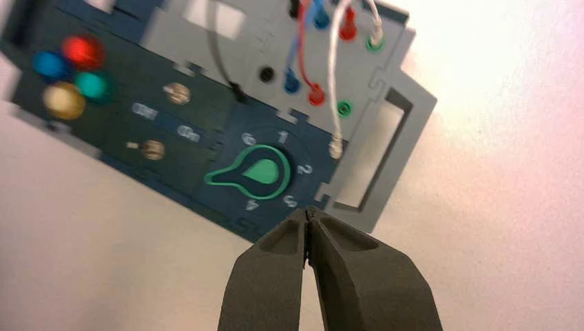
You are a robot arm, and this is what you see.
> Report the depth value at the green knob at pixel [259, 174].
21.9 cm
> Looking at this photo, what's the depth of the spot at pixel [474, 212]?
30.0 cm
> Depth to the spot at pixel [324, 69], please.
23.0 cm
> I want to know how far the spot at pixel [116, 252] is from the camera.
34.3 cm
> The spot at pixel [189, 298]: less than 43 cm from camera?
yes
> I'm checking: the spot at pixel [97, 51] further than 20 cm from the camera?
yes
